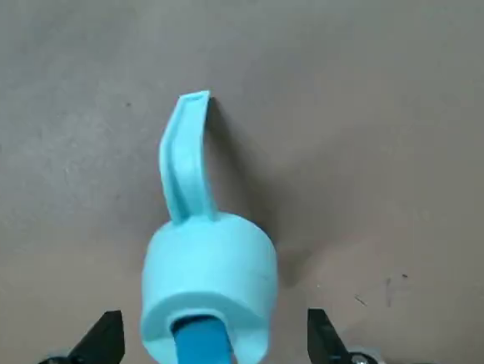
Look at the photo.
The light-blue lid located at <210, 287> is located 0.04 m from the end effector's fingertips.
